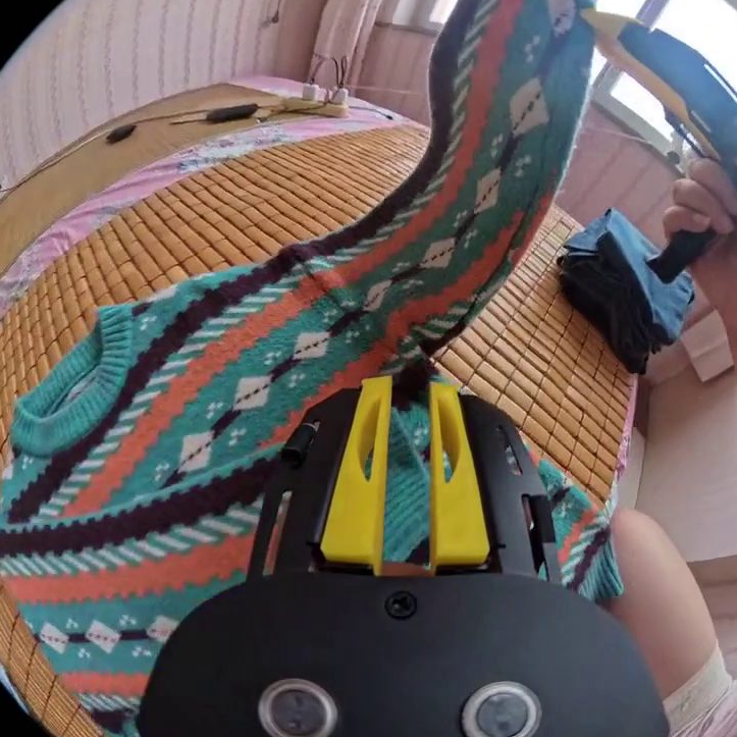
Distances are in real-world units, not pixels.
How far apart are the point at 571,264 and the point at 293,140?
0.98 m

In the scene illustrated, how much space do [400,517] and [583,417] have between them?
1.421 feet

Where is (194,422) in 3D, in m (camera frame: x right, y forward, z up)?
(-0.237, 0.349, -0.069)

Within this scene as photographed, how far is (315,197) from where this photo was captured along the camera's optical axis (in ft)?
2.13

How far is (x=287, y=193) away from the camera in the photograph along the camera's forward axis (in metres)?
0.64

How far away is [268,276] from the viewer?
0.47 metres

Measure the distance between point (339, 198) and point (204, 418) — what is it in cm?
59.6

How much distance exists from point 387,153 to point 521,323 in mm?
791

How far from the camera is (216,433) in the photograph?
0.35 m

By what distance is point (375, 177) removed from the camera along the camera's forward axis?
749 mm

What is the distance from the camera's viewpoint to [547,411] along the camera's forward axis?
0.46m

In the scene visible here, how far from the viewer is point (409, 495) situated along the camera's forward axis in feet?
1.07

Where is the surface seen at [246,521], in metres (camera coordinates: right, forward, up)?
(-0.146, 0.290, -0.171)

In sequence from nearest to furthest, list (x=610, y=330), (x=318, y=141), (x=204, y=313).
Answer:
(x=204, y=313)
(x=610, y=330)
(x=318, y=141)

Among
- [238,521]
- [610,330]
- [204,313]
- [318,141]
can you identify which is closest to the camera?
[238,521]

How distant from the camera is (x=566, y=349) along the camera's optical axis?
546mm

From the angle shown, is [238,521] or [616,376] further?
[616,376]

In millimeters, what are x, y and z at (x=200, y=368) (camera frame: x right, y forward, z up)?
(-246, 386, 2)

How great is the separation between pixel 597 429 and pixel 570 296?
14.75 inches

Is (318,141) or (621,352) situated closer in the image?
(621,352)

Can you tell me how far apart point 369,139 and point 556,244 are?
31.48 inches

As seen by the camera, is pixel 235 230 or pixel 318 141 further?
pixel 318 141

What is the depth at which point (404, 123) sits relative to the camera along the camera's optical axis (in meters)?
1.10
